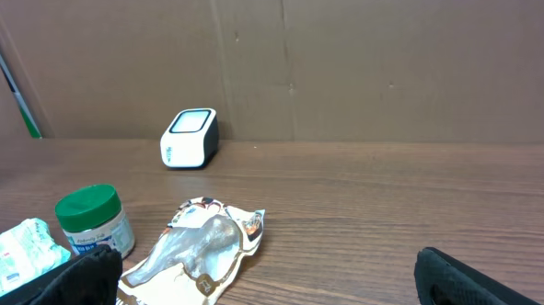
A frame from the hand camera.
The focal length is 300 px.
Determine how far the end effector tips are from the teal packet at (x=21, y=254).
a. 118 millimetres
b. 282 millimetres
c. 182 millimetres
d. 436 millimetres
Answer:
d.
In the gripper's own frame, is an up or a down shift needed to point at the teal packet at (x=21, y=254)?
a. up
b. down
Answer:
b.
